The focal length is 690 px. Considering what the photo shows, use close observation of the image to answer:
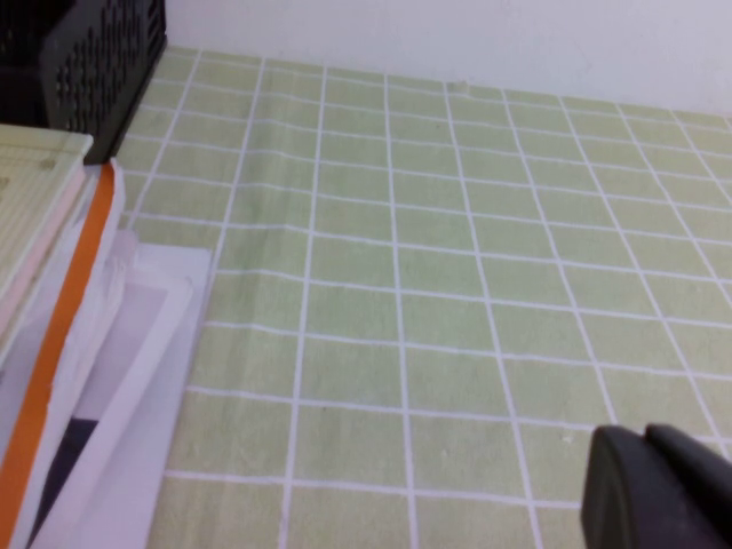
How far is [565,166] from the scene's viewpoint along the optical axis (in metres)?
0.508

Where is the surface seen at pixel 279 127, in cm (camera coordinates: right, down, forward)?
(-5.3, -10.7, 47.8)

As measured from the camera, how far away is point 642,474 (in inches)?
3.69

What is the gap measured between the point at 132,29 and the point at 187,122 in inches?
2.58

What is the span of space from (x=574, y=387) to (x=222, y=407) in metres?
0.175

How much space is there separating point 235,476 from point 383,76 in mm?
380

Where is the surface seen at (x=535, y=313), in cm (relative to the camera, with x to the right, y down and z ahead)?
(10.0, 1.8, 38.6)

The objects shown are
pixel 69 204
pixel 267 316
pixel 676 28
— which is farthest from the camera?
pixel 676 28

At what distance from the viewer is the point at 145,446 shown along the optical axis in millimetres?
274

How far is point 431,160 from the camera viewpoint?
484mm

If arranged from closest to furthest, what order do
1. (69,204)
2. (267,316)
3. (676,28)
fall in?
(69,204), (267,316), (676,28)

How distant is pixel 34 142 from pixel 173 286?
7.9cm

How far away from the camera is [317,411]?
12.26 inches

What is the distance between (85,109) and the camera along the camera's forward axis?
338 mm

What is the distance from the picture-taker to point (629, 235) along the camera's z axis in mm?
458

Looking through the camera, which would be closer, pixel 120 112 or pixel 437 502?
pixel 437 502

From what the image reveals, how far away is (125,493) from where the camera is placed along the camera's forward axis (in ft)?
0.849

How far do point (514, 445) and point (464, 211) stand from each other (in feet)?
0.583

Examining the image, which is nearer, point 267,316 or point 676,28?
point 267,316

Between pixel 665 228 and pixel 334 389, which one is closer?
pixel 334 389

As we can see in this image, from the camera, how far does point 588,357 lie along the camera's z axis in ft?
1.205

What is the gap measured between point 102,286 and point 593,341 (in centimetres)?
25.4

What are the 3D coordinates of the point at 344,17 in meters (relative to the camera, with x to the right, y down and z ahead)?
(-0.009, -0.204, 0.534)
